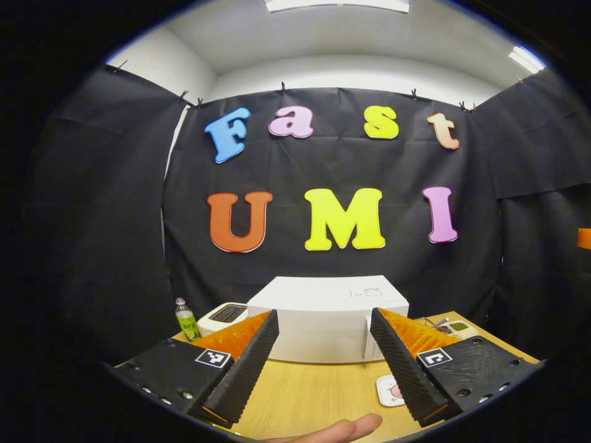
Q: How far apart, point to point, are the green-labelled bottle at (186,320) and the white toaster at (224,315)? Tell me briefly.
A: Straight line: 13.4 cm.
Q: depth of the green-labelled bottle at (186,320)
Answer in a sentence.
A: It's roughly 46.2 cm from the lens.
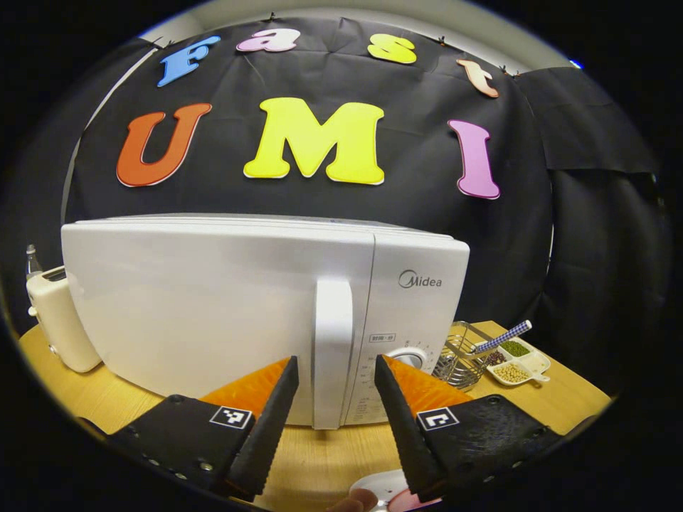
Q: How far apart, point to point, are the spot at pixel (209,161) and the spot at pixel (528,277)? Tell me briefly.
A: Straight line: 108.4 cm.
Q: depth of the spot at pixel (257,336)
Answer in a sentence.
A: It's roughly 13.9 cm from the lens.
